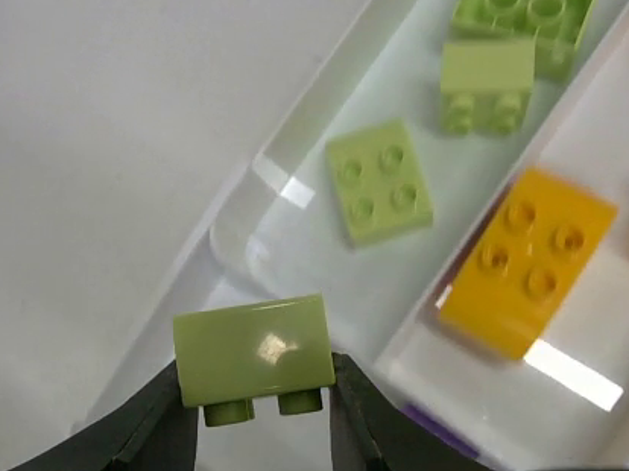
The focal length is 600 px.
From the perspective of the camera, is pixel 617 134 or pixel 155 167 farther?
pixel 155 167

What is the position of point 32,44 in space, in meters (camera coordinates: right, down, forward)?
(-0.147, -0.099, 0.313)

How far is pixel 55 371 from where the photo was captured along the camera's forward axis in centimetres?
26.5

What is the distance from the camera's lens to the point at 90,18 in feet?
1.013

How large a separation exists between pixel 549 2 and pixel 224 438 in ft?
0.687

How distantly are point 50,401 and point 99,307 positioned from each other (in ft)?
0.159

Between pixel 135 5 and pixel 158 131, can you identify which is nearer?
pixel 158 131

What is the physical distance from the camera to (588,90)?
0.790 feet

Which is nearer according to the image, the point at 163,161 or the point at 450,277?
the point at 450,277

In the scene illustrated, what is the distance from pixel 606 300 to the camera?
0.220 metres

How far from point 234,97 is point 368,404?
0.663ft

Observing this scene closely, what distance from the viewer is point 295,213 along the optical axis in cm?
25.3

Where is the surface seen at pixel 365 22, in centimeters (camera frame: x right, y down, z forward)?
(1.9, -8.1, 23.7)

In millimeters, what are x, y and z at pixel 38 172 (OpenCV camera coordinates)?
(-136, -31, 293)

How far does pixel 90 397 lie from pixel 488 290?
177 mm

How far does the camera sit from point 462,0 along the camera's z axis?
0.239 m

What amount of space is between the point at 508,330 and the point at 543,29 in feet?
0.376

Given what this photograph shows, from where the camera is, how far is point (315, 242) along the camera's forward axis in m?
0.249

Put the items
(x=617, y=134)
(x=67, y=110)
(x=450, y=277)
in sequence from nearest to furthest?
(x=450, y=277) < (x=617, y=134) < (x=67, y=110)

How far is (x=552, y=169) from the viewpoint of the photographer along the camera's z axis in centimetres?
23.6

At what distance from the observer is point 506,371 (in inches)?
8.68

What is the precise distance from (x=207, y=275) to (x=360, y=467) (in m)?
0.167

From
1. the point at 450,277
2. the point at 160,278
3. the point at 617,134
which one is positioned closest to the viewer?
the point at 450,277
